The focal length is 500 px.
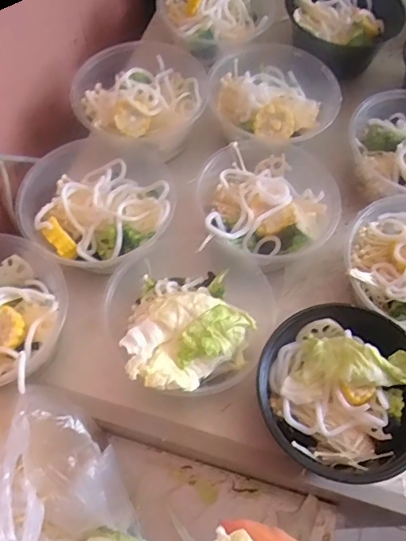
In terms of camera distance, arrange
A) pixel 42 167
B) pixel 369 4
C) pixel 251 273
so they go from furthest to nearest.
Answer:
1. pixel 369 4
2. pixel 42 167
3. pixel 251 273

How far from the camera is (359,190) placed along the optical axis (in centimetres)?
66.4

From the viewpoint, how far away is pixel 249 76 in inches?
26.66

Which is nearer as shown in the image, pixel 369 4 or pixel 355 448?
pixel 355 448

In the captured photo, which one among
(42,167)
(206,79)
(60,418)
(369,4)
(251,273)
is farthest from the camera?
(369,4)

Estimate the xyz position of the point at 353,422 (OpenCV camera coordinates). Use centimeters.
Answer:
(14.6, 14.8, 47.8)

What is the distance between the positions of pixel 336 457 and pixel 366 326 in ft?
0.434

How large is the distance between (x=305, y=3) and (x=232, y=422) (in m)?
0.621

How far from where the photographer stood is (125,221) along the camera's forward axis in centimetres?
56.1

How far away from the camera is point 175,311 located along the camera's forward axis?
0.486 meters

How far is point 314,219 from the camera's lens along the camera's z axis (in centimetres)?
59.5

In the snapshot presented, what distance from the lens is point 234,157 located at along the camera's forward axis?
611 millimetres

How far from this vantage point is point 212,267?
23.05 inches

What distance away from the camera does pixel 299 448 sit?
46.4cm

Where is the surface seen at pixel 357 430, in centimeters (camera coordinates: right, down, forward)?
(14.9, 15.4, 47.7)

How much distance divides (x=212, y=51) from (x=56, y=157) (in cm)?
28.9

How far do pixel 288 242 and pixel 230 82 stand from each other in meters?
0.253

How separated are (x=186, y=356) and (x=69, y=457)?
0.140 metres

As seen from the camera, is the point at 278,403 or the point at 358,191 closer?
the point at 278,403

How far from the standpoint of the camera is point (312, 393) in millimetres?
475

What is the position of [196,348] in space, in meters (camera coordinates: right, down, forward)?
(-0.006, 0.074, 0.474)

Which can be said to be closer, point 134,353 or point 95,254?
point 134,353

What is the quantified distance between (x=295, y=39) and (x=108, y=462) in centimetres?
67.4
